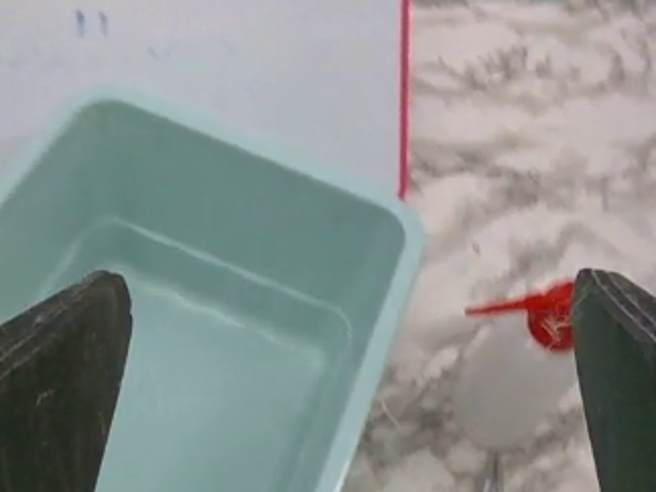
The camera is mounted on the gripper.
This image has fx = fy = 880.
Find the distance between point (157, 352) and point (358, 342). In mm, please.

145 millimetres

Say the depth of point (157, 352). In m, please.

0.569 metres

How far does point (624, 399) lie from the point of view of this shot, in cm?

11.8 centimetres

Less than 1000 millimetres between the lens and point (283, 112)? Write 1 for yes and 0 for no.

1

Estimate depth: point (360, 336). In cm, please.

48.9 centimetres

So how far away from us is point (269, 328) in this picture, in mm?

587 millimetres

